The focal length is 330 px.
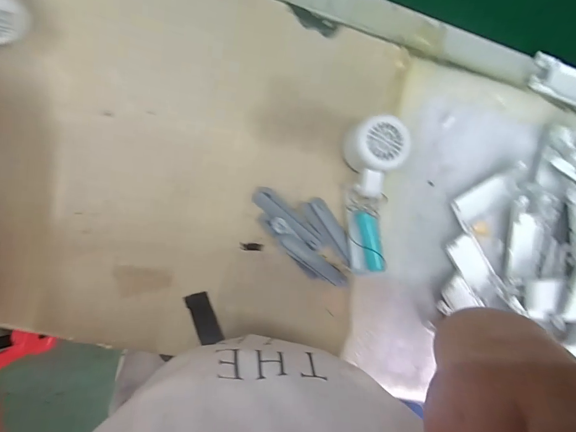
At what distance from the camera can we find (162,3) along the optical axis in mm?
329

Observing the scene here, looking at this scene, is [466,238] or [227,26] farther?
[466,238]

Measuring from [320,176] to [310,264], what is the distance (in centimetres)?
10.0

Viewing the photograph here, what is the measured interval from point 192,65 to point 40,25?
0.14 m

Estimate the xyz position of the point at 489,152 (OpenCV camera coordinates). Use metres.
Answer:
(0.240, -0.075, 0.392)

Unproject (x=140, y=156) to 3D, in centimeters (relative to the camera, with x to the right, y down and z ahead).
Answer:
(-15.5, -6.3, 34.6)

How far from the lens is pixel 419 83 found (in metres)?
0.38

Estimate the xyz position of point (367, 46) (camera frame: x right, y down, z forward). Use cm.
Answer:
(8.9, -19.0, 36.7)

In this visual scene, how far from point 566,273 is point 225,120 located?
1.435 ft

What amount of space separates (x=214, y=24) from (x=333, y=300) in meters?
0.33

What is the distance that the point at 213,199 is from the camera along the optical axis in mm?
363

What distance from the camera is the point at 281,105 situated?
1.186 ft

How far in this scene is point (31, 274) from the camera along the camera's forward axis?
33.1 centimetres

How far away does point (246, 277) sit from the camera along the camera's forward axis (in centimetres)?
37.0

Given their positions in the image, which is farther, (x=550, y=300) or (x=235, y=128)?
(x=550, y=300)

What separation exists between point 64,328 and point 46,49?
278 millimetres

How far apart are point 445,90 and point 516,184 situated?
0.14 m

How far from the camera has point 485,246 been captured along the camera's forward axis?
1.349ft

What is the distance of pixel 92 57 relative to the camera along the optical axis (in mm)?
326

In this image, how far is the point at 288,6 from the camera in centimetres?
35.3
